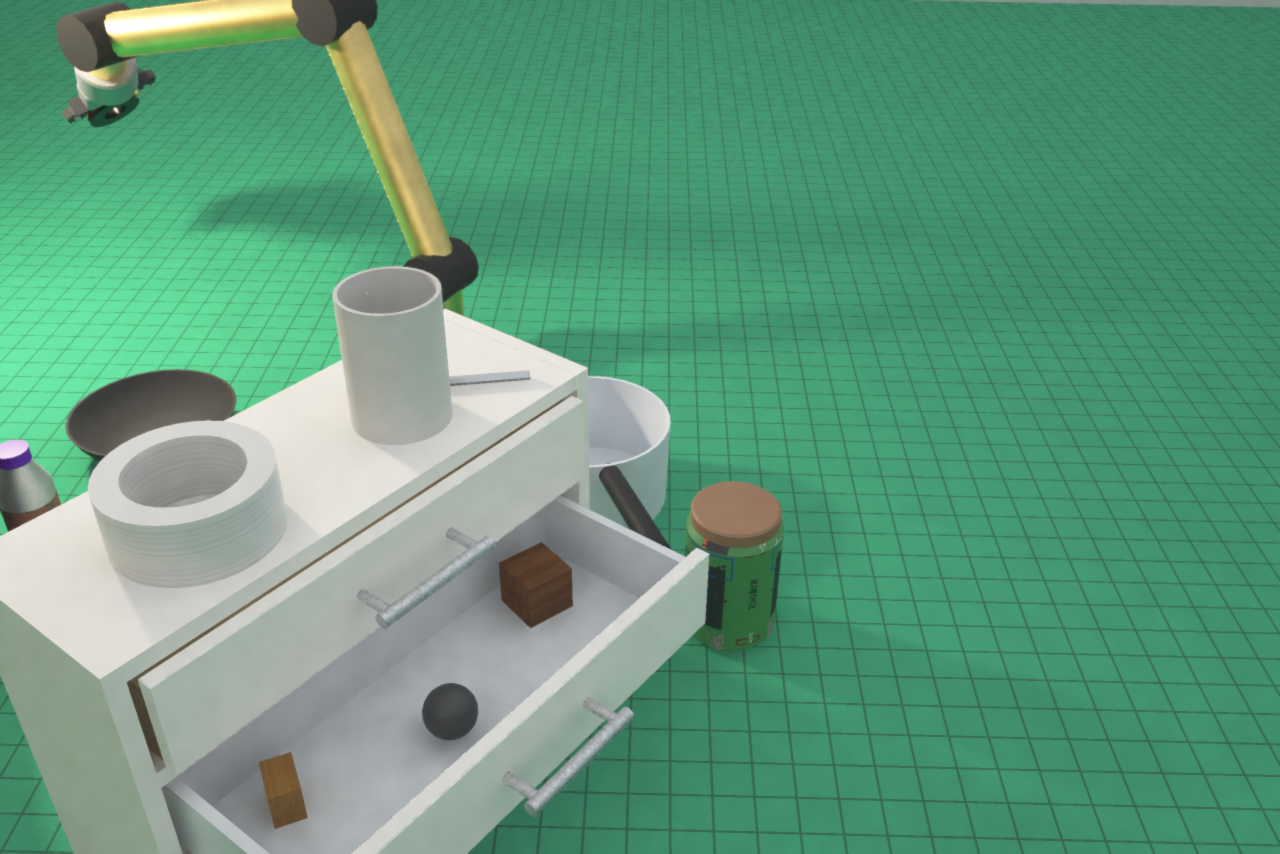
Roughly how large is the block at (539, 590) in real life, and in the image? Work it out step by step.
Actual size ~ 5.8 cm
Edge pixels: (520, 552), (552, 616)
Apparent size = sqrt((552 - 520)**2 + (616 - 552)**2) = 72 px
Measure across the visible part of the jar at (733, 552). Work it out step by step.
Actual size ~ 15.2 cm
Edge pixels: (728, 649), (737, 482)
Apparent size = sqrt((737 - 728)**2 + (649 - 482)**2) = 167 px
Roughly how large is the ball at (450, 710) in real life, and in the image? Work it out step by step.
Actual size ~ 3.8 cm
Edge pixels: (450, 683), (450, 739)
Apparent size = 739 - 683 = 56 px
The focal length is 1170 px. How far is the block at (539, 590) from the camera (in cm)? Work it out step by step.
Distance = focal length * actual size / apparent size = 1170 * 5.8 / 72 = 94.2 cm
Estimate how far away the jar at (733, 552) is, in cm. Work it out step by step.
Distance = focal length * actual size / apparent size = 1170 * 15.2 / 167 = 106.5 cm
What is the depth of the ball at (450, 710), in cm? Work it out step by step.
Distance = focal length * actual size / apparent size = 1170 * 3.8 / 56 = 79.4 cm
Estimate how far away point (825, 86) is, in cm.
242.8
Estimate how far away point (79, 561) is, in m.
0.72
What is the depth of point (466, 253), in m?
1.43
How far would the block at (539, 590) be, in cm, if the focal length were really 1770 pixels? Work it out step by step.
Distance = focal length * actual size / apparent size = 1770 * 5.8 / 72 = 142.6 cm
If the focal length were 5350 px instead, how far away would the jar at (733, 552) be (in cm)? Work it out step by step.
Distance = focal length * actual size / apparent size = 5350 * 15.2 / 167 = 486.9 cm
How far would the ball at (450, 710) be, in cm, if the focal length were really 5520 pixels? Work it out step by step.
Distance = focal length * actual size / apparent size = 5520 * 3.8 / 56 = 374.6 cm
